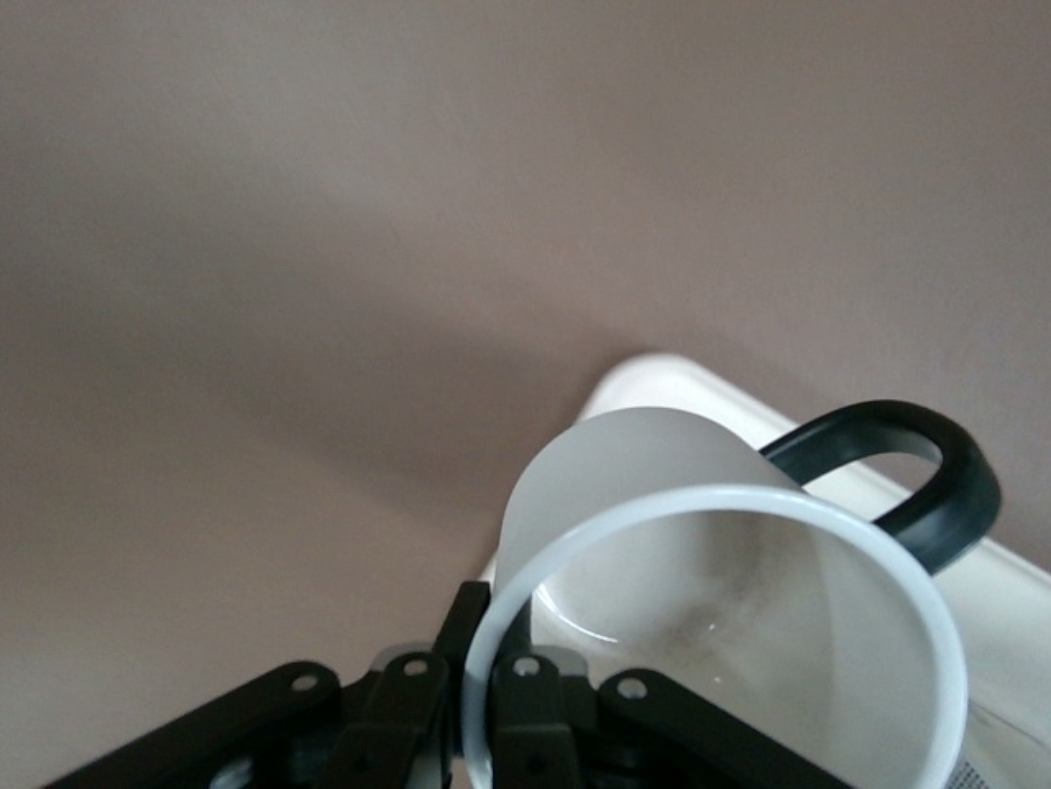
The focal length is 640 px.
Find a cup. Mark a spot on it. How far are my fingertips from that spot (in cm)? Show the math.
Where the fingertips would meet: pixel (491, 642), depth: about 16.4 cm
Cup: pixel (674, 549), depth: about 19.0 cm
Forward = object depth - fingertip depth = 19.0 - 16.4 = 2.6 cm
Right of the fingertips: about 5.3 cm
Down from the fingertips: about -1.8 cm
Straight-line distance = sqrt(forward^2 + right^2 + down^2) = sqrt(2.6^2 + 5.3^2 + (-1.8)^2) = 6.2 cm
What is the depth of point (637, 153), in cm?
30.1
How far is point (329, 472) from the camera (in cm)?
33.3
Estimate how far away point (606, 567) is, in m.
0.194
